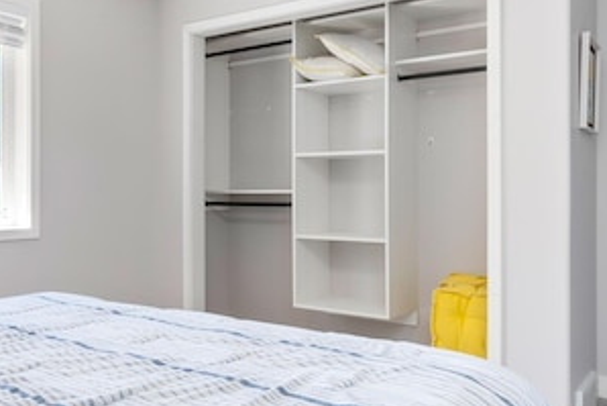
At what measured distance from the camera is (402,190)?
351 centimetres

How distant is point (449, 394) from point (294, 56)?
2636mm

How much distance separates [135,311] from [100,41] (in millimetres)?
2170

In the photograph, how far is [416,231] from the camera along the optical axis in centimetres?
370

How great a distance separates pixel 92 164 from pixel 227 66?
123cm

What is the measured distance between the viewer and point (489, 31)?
297 cm

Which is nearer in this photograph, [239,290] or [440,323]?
[440,323]

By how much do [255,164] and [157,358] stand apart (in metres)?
2.90

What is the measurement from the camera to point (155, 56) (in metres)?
4.07

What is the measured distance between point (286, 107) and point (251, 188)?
57cm

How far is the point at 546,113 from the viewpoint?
2824 millimetres

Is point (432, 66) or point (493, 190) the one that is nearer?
point (493, 190)

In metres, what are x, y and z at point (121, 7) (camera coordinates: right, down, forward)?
(-1.06, -1.12, 3.87)

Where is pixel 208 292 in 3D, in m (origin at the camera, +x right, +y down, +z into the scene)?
(-0.64, 0.61, 4.45)

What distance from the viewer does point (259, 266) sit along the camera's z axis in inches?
171

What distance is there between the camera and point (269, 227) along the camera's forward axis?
4302mm

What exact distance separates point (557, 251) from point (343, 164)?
1.48 metres

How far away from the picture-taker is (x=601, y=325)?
11.2 ft

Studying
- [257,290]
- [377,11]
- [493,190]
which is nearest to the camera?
[493,190]

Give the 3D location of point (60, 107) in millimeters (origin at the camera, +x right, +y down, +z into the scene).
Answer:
(-1286, -500, 3499)

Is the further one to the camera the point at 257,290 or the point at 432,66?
the point at 257,290

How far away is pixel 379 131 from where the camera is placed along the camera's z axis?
3.77 m

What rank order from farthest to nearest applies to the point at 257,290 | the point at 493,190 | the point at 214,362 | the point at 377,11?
1. the point at 257,290
2. the point at 377,11
3. the point at 493,190
4. the point at 214,362
